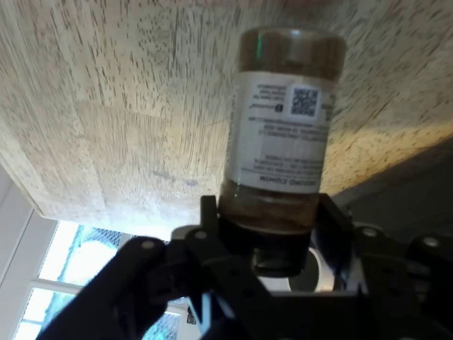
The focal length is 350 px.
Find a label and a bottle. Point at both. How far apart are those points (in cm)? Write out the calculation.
Label: pixel (283, 103), depth ≈ 13.0 cm
Bottle: pixel (289, 57), depth ≈ 12.8 cm
Difference across the image ≈ 1.7 cm
Depth difference = 13.0 - 12.8 = 0.2 cm
Total distance = √(difference across the image² + depth difference²) = √(1.7² + 0.2²) = 1.7 cm
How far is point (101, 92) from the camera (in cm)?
23.3
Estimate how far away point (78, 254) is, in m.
1.88
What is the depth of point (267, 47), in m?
0.13
